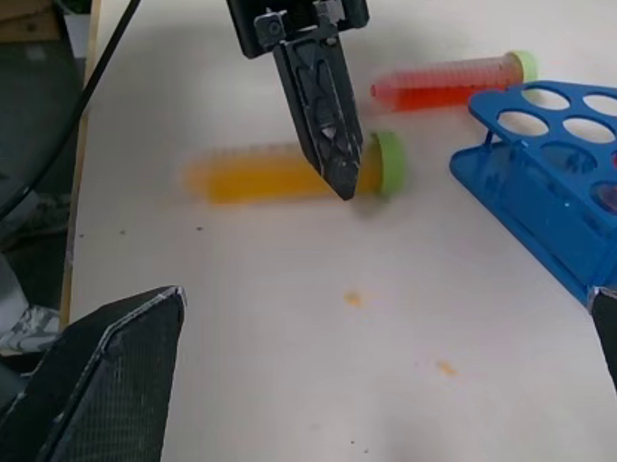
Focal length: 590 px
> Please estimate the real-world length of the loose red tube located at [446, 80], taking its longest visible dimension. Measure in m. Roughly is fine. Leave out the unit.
0.11
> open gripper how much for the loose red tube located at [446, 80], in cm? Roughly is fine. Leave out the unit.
3
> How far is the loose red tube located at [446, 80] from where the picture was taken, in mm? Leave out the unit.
371
